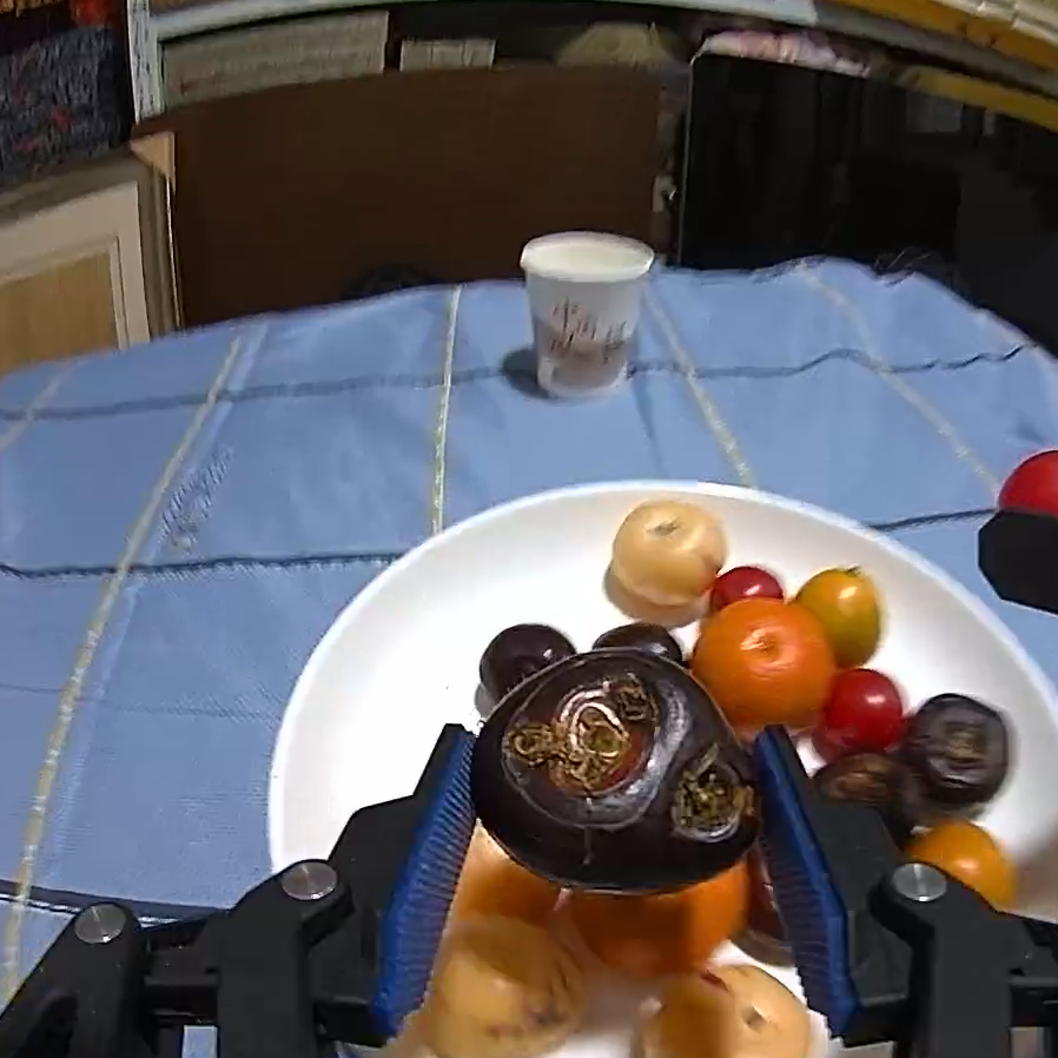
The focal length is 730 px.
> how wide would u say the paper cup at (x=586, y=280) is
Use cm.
5.9
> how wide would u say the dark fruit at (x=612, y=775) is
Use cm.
4.4
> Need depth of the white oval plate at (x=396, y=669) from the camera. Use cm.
23.2
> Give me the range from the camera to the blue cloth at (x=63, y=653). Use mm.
247
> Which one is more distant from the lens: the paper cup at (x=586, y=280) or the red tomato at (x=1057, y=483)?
paper cup
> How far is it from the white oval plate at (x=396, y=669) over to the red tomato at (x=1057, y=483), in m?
0.199
